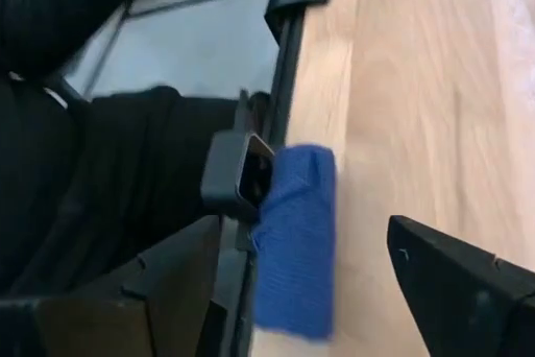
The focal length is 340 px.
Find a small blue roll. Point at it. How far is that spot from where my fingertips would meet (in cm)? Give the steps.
Where the fingertips would meet: at (302, 227), depth ~ 10.9 cm
Small blue roll: at (294, 232), depth ~ 17.7 cm
Ahead = object depth - fingertip depth = 17.7 - 10.9 = 6.8 cm
Right of the fingertips ~ 0.3 cm
Down from the fingertips ~ 1.4 cm
Distance = sqrt(ahead**2 + right**2 + down**2) = sqrt(6.8**2 + 0.3**2 + 1.4**2) = 6.9 cm
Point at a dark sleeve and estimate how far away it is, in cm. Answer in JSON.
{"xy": [23, 26], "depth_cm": 38.8}
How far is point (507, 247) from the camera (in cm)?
16.7
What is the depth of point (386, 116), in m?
0.221
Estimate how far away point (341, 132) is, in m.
0.229
